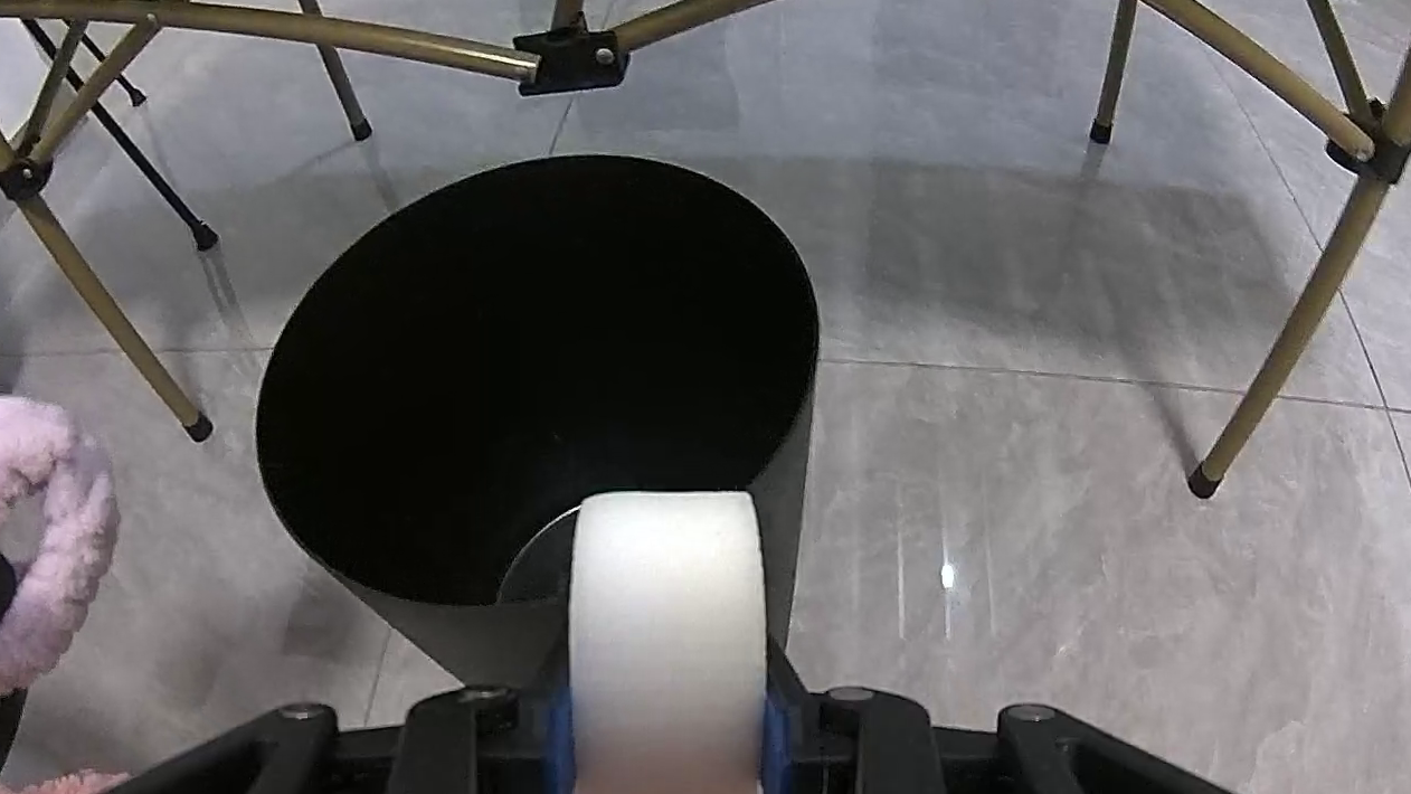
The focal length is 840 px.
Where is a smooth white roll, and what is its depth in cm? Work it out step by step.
Position in the image: (668, 569)
Edges: (569, 650), (765, 650)
Span in the image = 765 - 569 = 196 px
Physical span ≈ 2.7 cm
Depth = focal length * physical span / span in the image = 840 * 2.7 / 196 = 11.6 cm
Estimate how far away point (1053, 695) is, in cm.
46.5
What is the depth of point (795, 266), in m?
0.302
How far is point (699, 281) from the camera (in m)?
0.382
